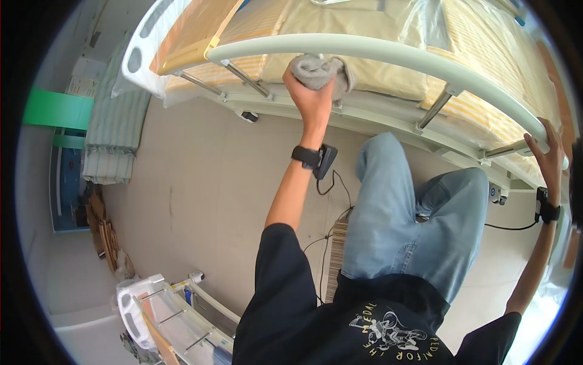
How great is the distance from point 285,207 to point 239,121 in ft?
3.402

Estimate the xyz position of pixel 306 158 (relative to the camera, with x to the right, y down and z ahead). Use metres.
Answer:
(0.010, -0.047, 0.321)

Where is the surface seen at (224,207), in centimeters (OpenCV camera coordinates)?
(-55.9, 16.2, 128.7)

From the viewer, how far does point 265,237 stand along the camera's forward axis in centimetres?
32.5

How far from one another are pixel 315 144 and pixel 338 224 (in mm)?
321

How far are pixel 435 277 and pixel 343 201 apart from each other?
681 millimetres

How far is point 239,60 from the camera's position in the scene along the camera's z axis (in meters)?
0.523

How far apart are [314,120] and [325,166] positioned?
0.100 metres

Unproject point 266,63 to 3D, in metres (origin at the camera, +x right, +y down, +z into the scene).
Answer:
(-0.103, -0.373, 0.480)

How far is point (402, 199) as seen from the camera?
397 mm

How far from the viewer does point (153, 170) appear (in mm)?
1666

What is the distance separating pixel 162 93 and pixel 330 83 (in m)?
1.029

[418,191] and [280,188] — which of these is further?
[418,191]

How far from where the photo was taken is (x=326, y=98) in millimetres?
299

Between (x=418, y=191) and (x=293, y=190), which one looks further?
(x=418, y=191)

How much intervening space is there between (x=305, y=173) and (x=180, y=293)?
4.681 ft

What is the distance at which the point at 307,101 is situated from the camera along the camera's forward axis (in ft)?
0.977

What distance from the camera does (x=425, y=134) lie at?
47.0 cm

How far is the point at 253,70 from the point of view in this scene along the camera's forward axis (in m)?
0.510

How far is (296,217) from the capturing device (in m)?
0.345
